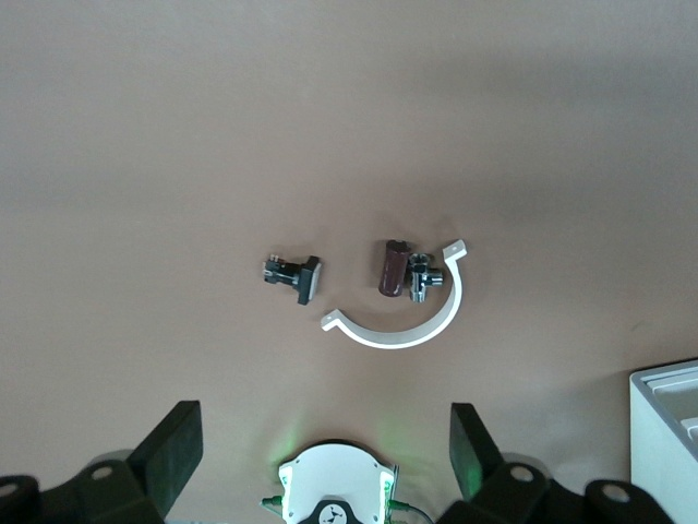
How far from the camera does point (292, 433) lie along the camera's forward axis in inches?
25.73

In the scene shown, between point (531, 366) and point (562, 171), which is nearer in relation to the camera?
point (562, 171)

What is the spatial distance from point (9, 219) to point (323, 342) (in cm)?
39.5

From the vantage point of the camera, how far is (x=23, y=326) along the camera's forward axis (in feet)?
1.83

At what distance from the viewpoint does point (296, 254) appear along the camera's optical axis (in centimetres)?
49.7

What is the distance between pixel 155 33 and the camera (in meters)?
0.38

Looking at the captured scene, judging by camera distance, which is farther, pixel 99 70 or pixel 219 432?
pixel 219 432

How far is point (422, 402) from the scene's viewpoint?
0.62 meters

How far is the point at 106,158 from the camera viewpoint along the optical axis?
0.44 meters

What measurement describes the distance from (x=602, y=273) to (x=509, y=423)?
0.887 feet

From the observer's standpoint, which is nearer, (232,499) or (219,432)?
(219,432)

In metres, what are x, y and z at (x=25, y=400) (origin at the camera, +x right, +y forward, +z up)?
(-0.489, 0.627, -0.199)

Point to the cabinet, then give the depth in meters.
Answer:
(666, 426), 0.495 meters

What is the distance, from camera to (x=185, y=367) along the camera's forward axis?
58.8 cm

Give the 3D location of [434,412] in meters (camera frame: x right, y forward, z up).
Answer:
(0.122, 0.625, -0.215)

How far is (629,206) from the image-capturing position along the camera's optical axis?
46.0 centimetres

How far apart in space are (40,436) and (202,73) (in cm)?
63.2

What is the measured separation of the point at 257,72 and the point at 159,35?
0.305ft
